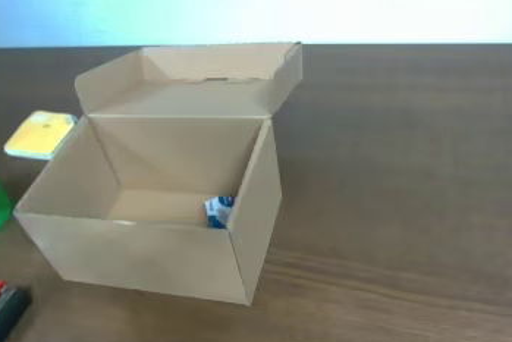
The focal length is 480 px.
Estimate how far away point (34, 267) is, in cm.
49.1
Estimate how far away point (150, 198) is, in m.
0.53
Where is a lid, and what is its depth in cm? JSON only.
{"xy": [220, 79], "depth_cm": 54.9}
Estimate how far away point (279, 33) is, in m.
0.71
